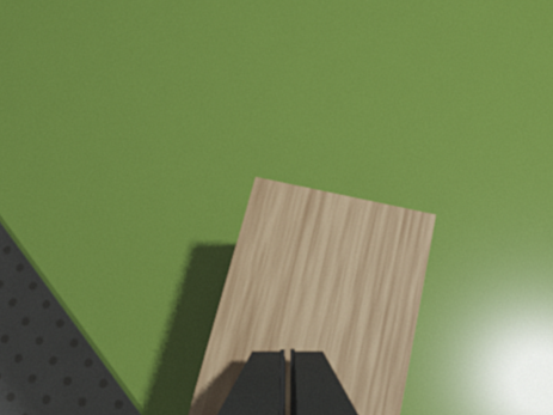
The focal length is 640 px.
Question: Depth estimate for the block @ (319, 301), please.
A: 151 mm B: 309 mm
Answer: A

Question: distance camera the point at (346, 343)
A: 217 mm B: 319 mm C: 469 mm D: 148 mm
Answer: D

Question: what is distance between the point at (14, 146) and the block @ (319, 301)
A: 93 mm B: 33 mm C: 156 mm D: 55 mm
Answer: C

Question: I want to know how far the point at (286, 206) is from the point at (472, 306).
A: 57 mm B: 141 mm C: 90 mm D: 36 mm
Answer: C

Question: Can you tell how far the point at (240, 14) is from the camera?
A: 494 mm B: 258 mm
Answer: B

Question: What's the camera depth reading for the point at (286, 206)?
A: 36 mm B: 159 mm C: 75 mm
Answer: B

